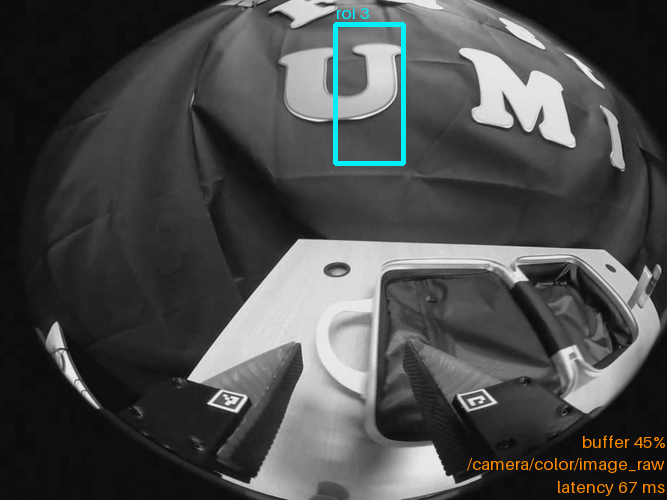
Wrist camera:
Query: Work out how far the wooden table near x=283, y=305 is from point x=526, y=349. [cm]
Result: 33.6
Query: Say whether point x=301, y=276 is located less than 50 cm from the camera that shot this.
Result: Yes.
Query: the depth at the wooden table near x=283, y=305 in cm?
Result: 32.2
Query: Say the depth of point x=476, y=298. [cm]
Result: 25.3
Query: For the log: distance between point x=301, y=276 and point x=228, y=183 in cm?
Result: 34.6
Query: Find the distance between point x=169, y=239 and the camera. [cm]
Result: 42.2
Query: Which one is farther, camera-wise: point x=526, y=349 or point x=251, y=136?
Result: point x=251, y=136
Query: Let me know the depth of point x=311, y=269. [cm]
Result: 42.5
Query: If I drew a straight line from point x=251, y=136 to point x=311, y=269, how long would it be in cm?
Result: 38.2
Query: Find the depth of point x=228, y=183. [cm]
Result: 50.6
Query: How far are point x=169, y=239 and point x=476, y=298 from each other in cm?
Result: 62.6
